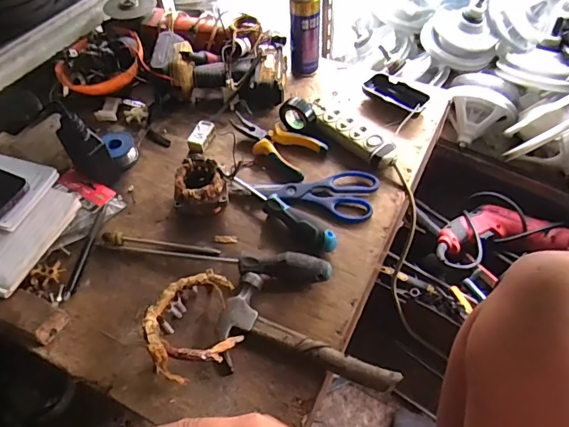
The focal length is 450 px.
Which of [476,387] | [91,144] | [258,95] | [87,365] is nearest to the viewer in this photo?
[476,387]

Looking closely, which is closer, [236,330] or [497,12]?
[236,330]

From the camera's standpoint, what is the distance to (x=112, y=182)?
2.133 ft

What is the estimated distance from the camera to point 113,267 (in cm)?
57.5

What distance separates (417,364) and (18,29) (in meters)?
0.884

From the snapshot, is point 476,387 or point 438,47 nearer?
point 476,387

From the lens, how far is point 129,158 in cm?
68.2

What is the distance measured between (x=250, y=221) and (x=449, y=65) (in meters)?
0.519

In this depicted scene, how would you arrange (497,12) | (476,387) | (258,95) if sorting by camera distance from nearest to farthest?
(476,387) → (258,95) → (497,12)

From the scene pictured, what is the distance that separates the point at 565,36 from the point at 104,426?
1.037 metres

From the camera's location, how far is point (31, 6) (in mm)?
713

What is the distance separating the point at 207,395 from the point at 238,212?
24.5 cm

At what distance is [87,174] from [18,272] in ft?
0.554

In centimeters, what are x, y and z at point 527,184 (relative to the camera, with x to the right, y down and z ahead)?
(43.4, -5.2, 79.9)

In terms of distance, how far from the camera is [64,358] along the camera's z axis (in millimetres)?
509

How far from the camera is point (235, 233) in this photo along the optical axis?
1.982ft

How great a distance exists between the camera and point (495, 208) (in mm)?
792

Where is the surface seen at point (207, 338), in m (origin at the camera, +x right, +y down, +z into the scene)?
(-0.087, 0.142, 0.510)

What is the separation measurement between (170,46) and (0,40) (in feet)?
0.842

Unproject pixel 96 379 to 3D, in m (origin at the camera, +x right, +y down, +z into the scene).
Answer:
(-0.206, 0.182, 0.491)

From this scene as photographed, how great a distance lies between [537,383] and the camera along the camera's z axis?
1.143 feet

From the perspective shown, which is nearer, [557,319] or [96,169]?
[557,319]

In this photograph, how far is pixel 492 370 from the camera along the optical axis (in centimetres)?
37.3
